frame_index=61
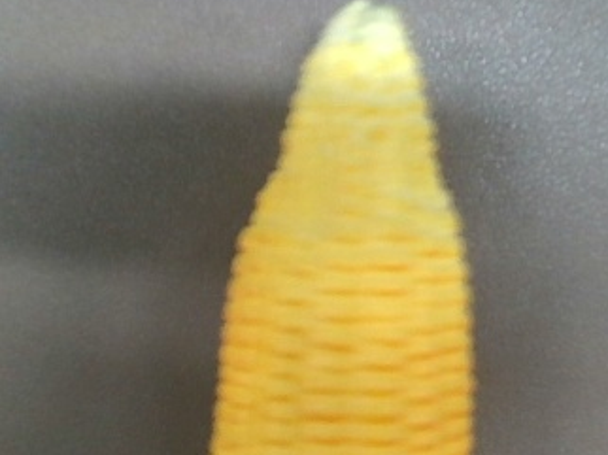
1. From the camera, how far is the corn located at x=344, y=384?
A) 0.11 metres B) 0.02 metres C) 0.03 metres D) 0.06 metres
A) 0.11 metres
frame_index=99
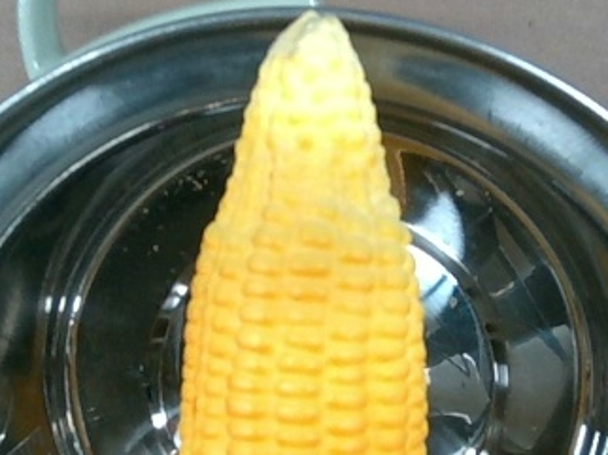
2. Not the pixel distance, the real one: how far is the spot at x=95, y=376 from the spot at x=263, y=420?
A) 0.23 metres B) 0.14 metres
B) 0.14 metres
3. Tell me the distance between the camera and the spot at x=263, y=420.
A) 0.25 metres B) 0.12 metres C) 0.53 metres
B) 0.12 metres
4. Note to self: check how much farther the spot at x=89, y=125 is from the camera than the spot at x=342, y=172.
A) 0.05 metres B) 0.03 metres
A) 0.05 metres
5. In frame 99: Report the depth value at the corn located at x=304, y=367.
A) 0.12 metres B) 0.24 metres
A) 0.12 metres
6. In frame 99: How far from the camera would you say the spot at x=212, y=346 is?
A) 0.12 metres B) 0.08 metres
A) 0.12 metres
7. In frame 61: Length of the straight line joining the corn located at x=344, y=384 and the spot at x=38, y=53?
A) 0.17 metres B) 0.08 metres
B) 0.08 metres
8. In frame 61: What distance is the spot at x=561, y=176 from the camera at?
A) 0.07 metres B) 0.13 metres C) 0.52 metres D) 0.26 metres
B) 0.13 metres
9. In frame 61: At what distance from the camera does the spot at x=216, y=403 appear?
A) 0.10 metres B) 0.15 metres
B) 0.15 metres
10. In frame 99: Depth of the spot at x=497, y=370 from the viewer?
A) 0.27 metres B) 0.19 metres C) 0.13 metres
A) 0.27 metres
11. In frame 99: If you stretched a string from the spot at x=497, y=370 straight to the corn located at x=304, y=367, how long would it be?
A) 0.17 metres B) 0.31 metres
A) 0.17 metres
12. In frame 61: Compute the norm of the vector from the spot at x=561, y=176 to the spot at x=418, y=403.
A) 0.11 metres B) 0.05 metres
B) 0.05 metres
